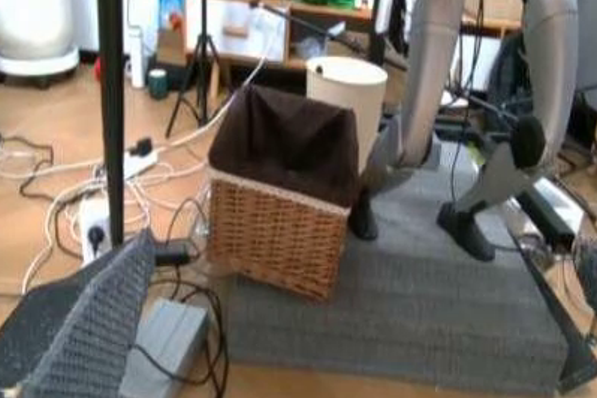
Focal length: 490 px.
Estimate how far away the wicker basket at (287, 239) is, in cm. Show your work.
True size ≈ 29.2 cm
Edges: (210, 216), (340, 256)
Size in pixels = √((340 - 210)² + (256 - 216)²) = 136 px
Distance = focal length · true size / size in pixels = 490 · 29.2 / 136 = 105.2 cm
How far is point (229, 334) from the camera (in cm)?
108.5
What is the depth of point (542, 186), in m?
1.771
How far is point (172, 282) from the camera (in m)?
1.301
